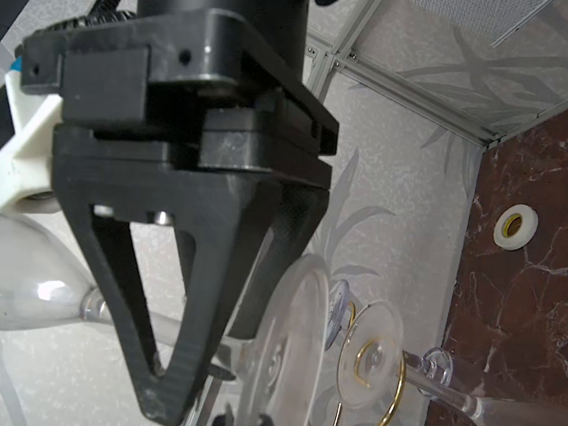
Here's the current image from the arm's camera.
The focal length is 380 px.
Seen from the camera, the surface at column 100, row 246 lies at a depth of 107 mm.
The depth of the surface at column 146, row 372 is 113 mm.
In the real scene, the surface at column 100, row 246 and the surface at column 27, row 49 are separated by 54 mm, point to point.
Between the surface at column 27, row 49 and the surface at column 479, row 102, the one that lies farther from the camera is the surface at column 479, row 102.
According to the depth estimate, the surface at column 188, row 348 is 105 mm from the camera.
